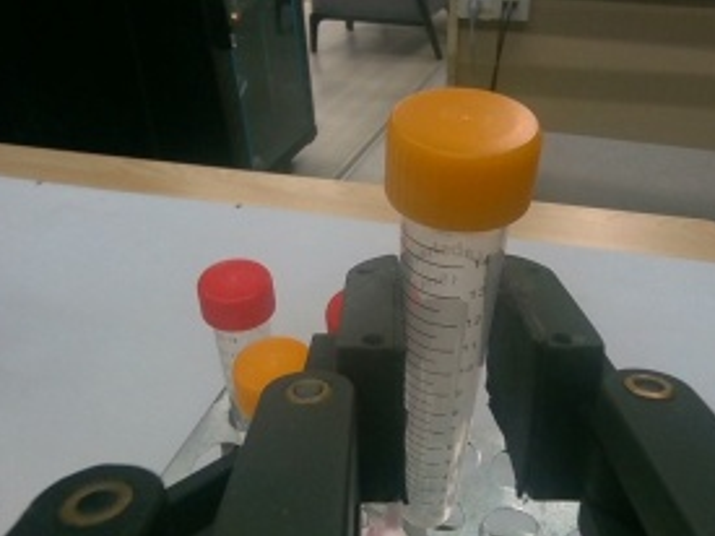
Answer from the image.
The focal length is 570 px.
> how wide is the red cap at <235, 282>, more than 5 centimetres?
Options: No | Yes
No
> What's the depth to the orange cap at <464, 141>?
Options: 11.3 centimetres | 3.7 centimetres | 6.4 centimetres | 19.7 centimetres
6.4 centimetres
